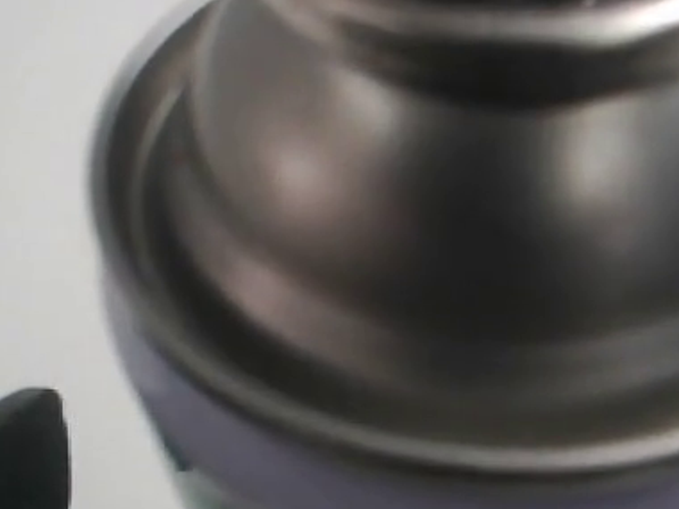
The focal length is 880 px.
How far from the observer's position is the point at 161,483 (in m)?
0.198

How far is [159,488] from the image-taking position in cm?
19.7

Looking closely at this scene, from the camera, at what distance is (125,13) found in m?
0.318

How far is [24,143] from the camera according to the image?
10.83 inches

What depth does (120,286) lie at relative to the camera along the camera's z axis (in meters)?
0.230

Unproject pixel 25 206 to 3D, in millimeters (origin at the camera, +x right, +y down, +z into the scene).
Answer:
(-87, -14, 257)

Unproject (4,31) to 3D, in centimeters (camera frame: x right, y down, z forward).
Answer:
(-11.4, -7.6, 31.5)

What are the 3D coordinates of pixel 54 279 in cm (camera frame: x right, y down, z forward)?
(-7.4, 0.6, 23.9)

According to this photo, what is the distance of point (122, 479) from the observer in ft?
0.652

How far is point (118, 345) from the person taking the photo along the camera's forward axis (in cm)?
21.7

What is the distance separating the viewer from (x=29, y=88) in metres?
0.293

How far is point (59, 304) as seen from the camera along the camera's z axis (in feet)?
0.764
